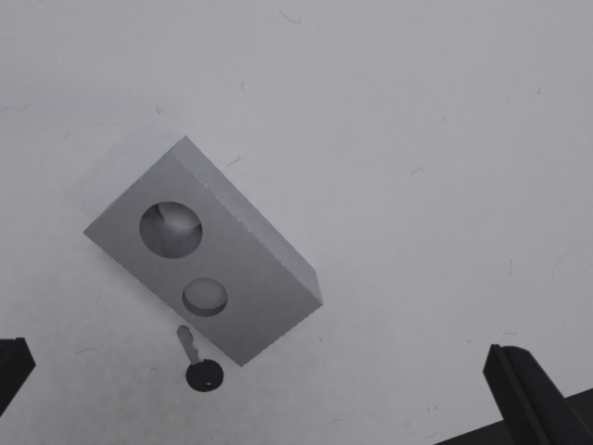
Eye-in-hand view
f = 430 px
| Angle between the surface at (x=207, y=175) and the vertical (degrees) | 0 |
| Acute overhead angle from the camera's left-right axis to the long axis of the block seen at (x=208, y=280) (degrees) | 50 |
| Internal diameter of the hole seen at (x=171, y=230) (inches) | 1.2 |
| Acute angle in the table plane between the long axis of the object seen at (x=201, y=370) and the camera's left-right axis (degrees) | 64 |
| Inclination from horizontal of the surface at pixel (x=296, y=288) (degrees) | 0 |
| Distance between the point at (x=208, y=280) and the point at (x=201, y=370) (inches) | 3.5 |
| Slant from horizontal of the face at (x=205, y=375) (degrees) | 0 |
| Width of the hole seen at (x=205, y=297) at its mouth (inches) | 0.9 |
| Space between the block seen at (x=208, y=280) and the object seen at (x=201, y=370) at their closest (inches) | 1.0 |
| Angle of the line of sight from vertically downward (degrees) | 22 |
